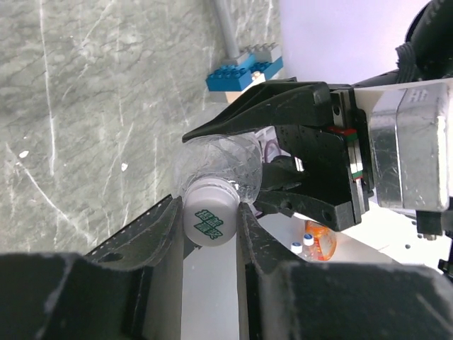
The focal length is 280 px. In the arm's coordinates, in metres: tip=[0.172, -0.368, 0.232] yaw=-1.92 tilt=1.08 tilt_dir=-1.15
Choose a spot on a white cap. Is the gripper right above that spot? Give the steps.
White cap: at (211, 200)
Spot straight below the gripper: (214, 204)
Gap right in the picture ~ -0.011 m
Gap up in the picture ~ 0.007 m
Picture right, in the arm's axes = (cos(yaw), sin(yaw)) = (cos(-1.92), sin(-1.92)) = (-0.342, -0.940)
Picture up, in the arm's axes = (-sin(yaw), cos(yaw)) = (0.940, -0.342)
Move = gap right * picture right + gap up * picture up = -0.011 * (-0.342, -0.940) + 0.007 * (0.940, -0.342) = (0.010, 0.008) m
New position = tip + move = (0.172, -0.368) + (0.010, 0.008) = (0.182, -0.360) m
Distance to move = sqrt(0.010**2 + 0.008**2) = 0.013 m
Lined up (within 0.02 m)? 0.013 < 0.02, so yes
